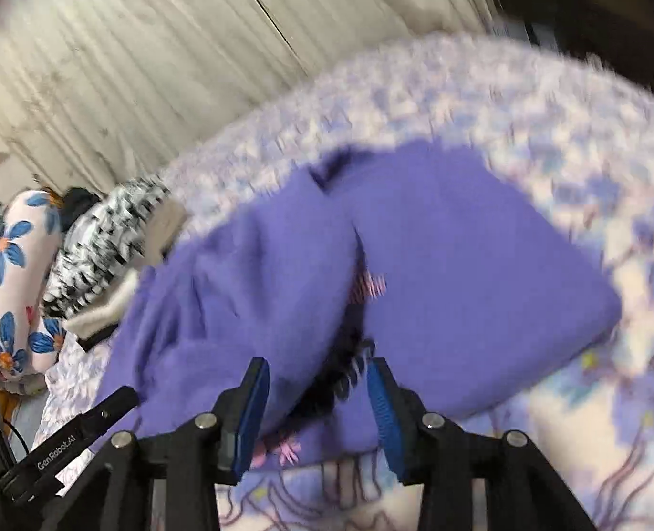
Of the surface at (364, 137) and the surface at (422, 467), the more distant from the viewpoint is the surface at (364, 137).
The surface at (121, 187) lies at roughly 50.6 cm from the camera.
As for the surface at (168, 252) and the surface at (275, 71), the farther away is the surface at (275, 71).
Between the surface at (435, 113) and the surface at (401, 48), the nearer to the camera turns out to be the surface at (435, 113).
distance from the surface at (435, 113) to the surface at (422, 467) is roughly 45.4 cm
